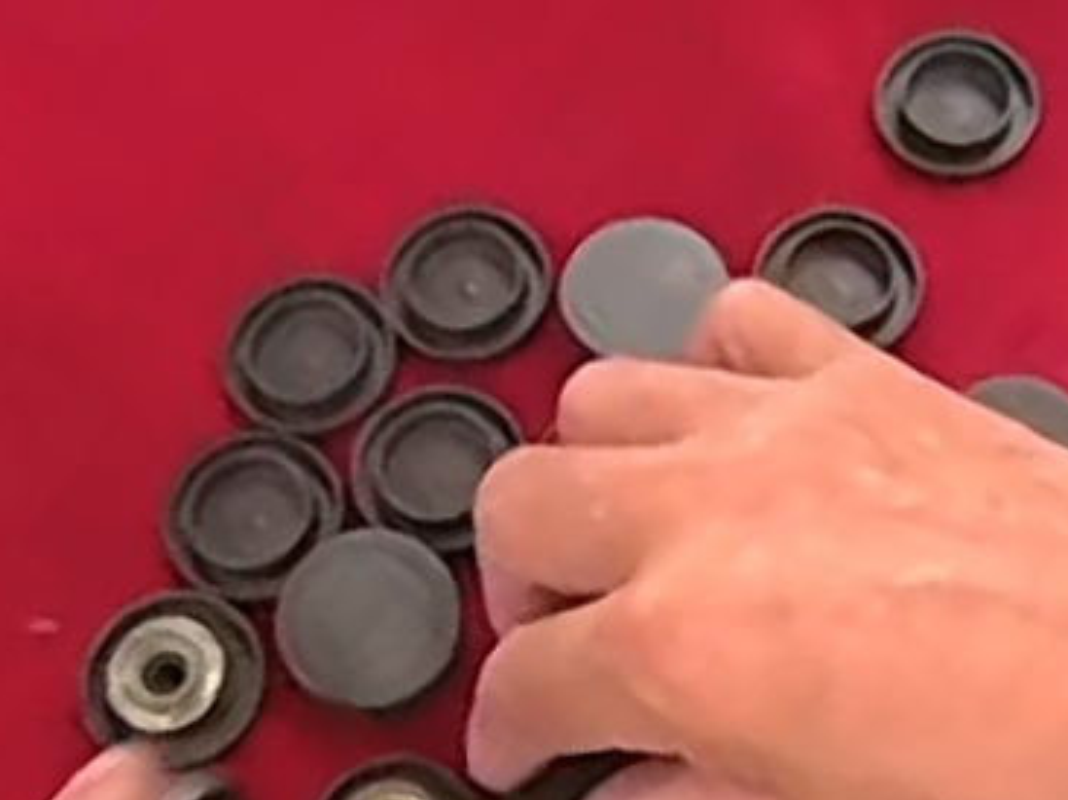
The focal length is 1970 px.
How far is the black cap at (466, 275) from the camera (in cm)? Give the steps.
Endpoints: (380, 284), (552, 284)
Real span ≈ 3.5 cm
Span in the image = 552 − 380 = 172 px
Depth = focal length × real span ÷ span in the image = 1970 × 3.5 ÷ 172 = 40.1 cm
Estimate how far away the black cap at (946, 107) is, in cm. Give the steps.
Endpoints: (871, 107), (1041, 107)
Real span ≈ 3.5 cm
Span in the image = 1041 − 871 = 170 px
Depth = focal length × real span ÷ span in the image = 1970 × 3.5 ÷ 170 = 40.6 cm
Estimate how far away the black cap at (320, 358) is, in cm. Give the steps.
Endpoints: (221, 357), (399, 357)
Real span ≈ 3.5 cm
Span in the image = 399 − 221 = 178 px
Depth = focal length × real span ÷ span in the image = 1970 × 3.5 ÷ 178 = 38.7 cm
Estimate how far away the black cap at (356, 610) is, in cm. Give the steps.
Endpoints: (368, 526), (368, 715)
Real span ≈ 3.5 cm
Span in the image = 715 − 526 = 189 px
Depth = focal length × real span ÷ span in the image = 1970 × 3.5 ÷ 189 = 36.5 cm
